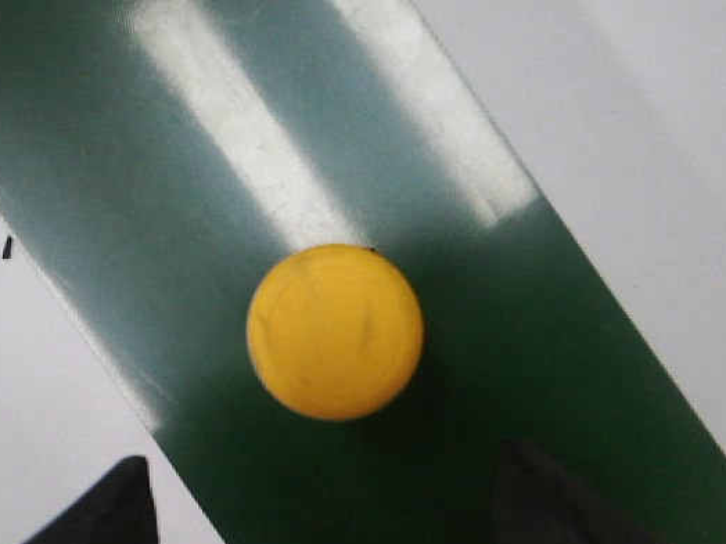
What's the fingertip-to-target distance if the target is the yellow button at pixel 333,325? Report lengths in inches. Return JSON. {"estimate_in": 1.3}
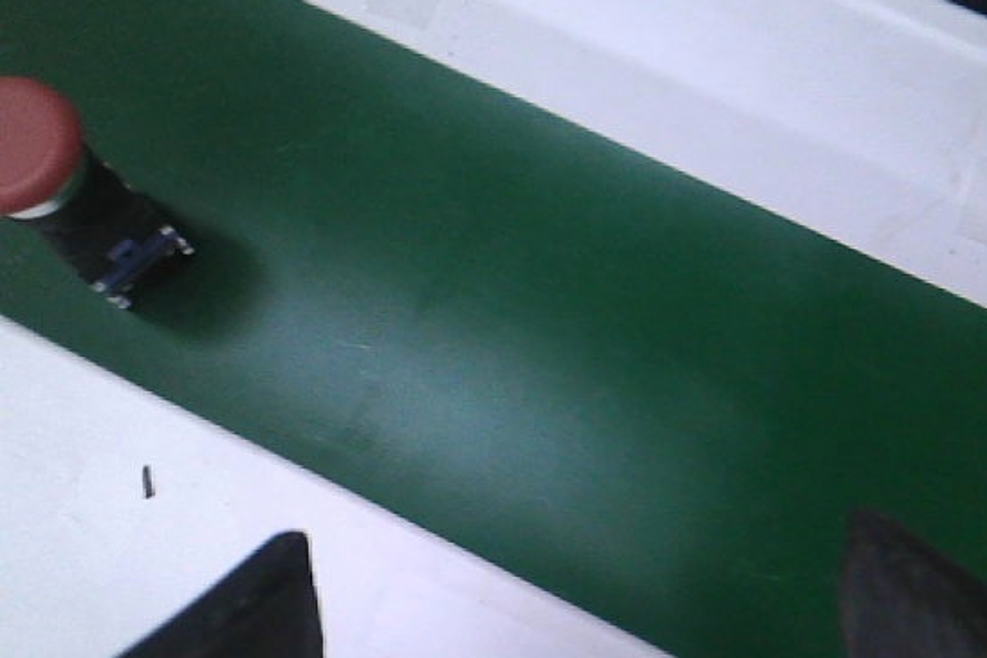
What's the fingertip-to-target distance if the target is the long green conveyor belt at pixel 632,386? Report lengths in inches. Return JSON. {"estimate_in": 7.0}
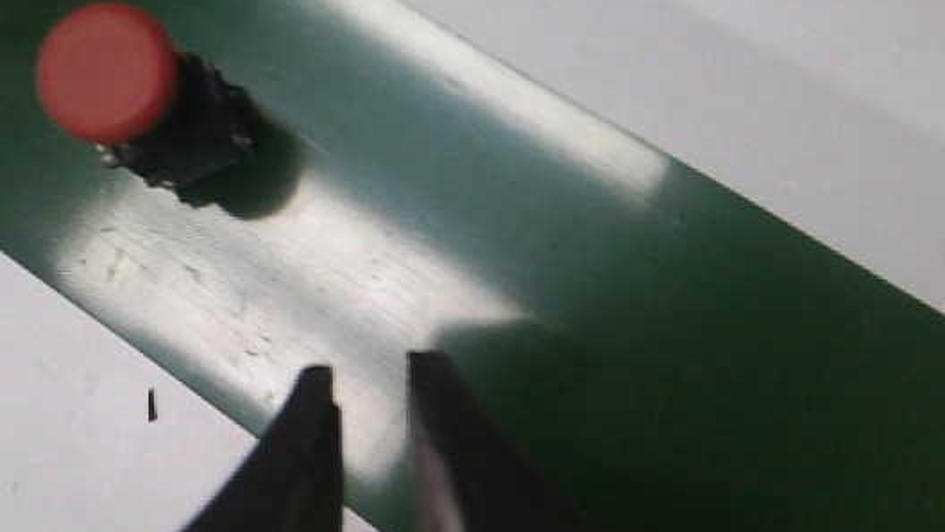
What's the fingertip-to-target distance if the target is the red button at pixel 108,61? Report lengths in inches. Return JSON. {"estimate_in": 5.3}
